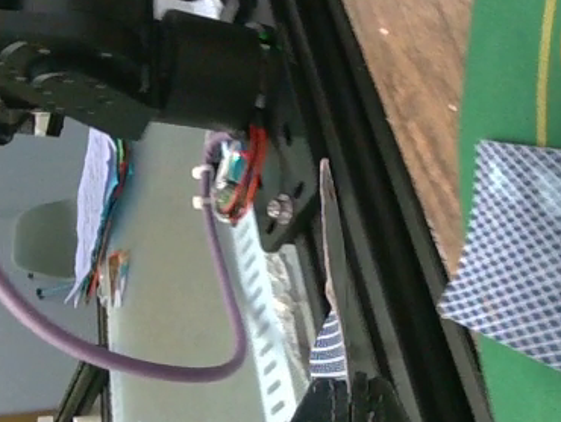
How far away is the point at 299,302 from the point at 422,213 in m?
0.096

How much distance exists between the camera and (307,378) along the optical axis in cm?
28.9

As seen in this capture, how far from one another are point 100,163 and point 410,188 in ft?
1.858

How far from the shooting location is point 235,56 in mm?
317

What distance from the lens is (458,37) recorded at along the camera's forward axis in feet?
0.705

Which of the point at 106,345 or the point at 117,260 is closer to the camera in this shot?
the point at 117,260

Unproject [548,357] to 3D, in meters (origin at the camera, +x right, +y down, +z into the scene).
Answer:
(0.075, 0.041, 0.159)

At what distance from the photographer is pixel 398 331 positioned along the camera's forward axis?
0.773 feet

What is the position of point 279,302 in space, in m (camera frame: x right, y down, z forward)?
(0.000, 0.049, 0.320)

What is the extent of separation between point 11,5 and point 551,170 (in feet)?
0.763

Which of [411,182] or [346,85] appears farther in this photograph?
[346,85]

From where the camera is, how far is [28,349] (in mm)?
3152

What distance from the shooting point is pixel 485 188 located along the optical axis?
0.628ft

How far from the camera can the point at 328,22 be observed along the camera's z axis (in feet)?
1.015

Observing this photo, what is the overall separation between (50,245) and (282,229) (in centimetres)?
231.8

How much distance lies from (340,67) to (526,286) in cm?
16.1

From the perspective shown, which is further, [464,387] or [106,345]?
[106,345]

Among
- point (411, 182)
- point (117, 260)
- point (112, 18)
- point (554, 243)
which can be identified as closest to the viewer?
point (554, 243)

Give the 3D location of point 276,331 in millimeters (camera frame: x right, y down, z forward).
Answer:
(-1, 65, 325)

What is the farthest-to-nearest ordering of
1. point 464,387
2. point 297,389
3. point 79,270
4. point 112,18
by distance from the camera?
point 79,270 → point 297,389 → point 112,18 → point 464,387

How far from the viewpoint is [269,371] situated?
332 mm

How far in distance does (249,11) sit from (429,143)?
195mm

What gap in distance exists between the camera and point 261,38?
32.9 cm
